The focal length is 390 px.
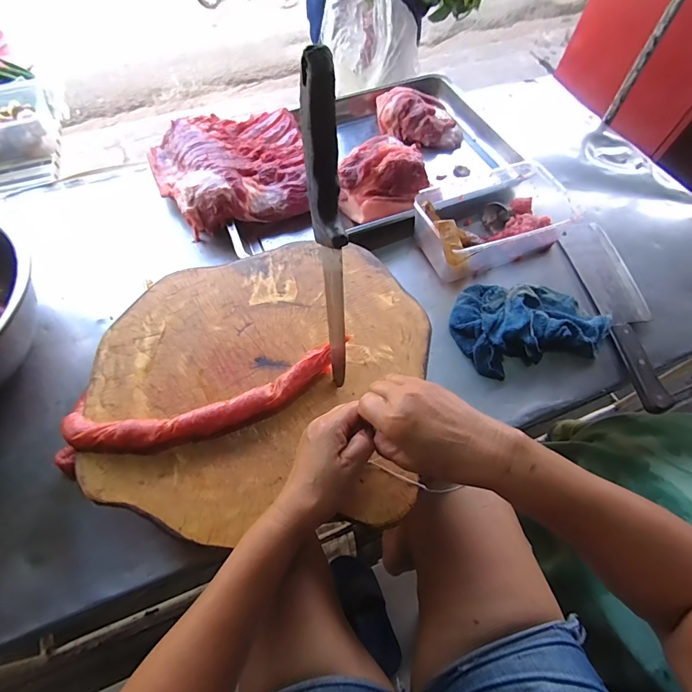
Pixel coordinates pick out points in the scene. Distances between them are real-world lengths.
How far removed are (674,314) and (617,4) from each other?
1.43 meters

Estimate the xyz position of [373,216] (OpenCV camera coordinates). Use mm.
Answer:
(49, -230, 694)

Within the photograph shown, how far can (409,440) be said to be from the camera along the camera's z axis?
0.32 metres

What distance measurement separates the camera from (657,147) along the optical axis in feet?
4.61

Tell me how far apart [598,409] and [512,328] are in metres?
0.81

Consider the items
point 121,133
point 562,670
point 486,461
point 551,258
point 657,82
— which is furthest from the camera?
point 121,133

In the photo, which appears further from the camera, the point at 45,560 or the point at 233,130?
the point at 233,130

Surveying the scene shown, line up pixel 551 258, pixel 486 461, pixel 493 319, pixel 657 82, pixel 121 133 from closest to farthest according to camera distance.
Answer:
pixel 486 461, pixel 493 319, pixel 551 258, pixel 657 82, pixel 121 133

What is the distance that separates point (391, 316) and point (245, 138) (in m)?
0.50

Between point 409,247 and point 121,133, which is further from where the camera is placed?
point 121,133

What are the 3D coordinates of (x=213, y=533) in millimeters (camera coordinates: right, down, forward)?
(-129, 183, 383)

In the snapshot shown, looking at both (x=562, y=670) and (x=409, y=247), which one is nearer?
(x=562, y=670)

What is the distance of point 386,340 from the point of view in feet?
1.64

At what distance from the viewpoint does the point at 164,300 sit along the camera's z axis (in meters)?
0.52

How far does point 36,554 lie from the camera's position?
460 millimetres

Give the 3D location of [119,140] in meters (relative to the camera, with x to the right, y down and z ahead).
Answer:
(-1.239, -1.128, 2.150)

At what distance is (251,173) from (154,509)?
0.57 meters

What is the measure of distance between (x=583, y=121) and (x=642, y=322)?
58.4 centimetres

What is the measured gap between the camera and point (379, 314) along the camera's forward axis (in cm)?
52.2

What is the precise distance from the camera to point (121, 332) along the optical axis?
49.6 cm

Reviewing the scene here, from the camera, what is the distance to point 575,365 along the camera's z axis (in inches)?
23.18

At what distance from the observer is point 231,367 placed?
0.48 m

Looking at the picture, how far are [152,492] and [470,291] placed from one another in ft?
1.70
